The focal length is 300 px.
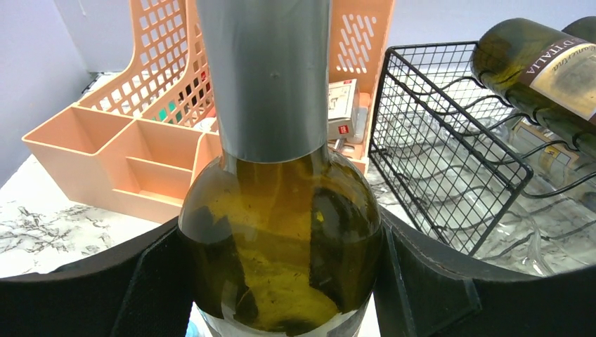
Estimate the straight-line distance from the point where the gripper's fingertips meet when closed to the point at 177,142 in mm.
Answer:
213

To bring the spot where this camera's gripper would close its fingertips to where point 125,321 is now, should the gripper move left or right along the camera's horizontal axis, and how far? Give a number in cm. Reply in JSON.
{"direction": "left", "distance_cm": 3.6}

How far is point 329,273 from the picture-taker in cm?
8.8

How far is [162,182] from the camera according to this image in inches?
12.73

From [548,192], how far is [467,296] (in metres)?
0.40

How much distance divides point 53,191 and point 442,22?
67.6 cm

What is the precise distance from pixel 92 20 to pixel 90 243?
43.8cm

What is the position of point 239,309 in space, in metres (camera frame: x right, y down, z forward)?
(-0.018, 0.041, 0.090)

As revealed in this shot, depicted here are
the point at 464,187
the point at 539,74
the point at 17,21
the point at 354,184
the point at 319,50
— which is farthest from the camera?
the point at 17,21

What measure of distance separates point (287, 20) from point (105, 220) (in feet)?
1.14

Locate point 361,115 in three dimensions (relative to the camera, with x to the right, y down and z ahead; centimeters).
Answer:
(9.1, -8.5, 45.6)

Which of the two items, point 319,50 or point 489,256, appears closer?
point 319,50

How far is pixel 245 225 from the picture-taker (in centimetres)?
8.4

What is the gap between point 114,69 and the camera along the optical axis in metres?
0.59

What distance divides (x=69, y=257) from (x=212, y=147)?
176mm

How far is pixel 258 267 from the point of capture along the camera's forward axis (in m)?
0.08

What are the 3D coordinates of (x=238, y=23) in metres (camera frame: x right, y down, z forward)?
(-0.013, -0.032, 0.064)

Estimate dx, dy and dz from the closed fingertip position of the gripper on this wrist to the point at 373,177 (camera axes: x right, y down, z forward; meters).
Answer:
(0.100, -0.011, 0.240)

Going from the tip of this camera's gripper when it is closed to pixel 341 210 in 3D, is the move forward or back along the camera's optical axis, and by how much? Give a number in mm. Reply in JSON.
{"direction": "back", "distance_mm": 61}

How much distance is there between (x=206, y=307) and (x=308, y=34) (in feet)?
0.28

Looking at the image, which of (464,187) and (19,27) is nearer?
(464,187)

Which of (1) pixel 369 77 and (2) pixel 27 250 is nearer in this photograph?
(2) pixel 27 250

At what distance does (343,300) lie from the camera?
0.09 m

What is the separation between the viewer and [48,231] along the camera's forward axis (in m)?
0.32

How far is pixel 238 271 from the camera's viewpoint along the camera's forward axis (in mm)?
86

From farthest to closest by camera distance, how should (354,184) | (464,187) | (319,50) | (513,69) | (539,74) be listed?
1. (464,187)
2. (513,69)
3. (539,74)
4. (354,184)
5. (319,50)

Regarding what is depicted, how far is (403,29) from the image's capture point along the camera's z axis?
0.58 metres
